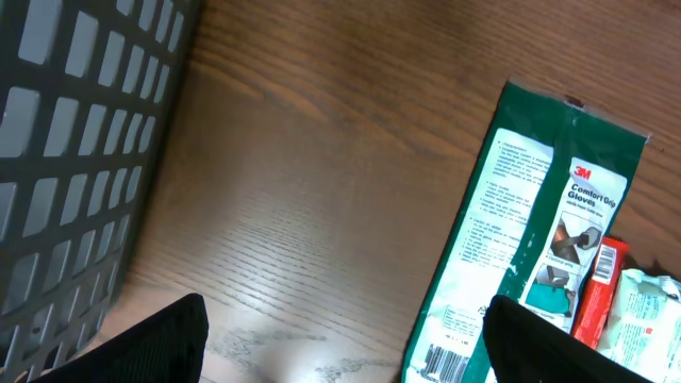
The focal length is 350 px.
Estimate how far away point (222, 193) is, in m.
0.294
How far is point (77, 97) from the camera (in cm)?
15.1
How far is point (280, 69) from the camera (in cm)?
28.6
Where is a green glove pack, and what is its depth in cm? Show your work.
Position in the image: (532, 245)
Edge pixels: (452, 229), (584, 279)
Size in the image = sqrt((584 - 452)**2 + (279 - 229)**2) = 141 px
Physical size ~ 12.3 cm
Distance = focal length * physical size / size in the image = 350 * 12.3 / 141 = 30.5 cm
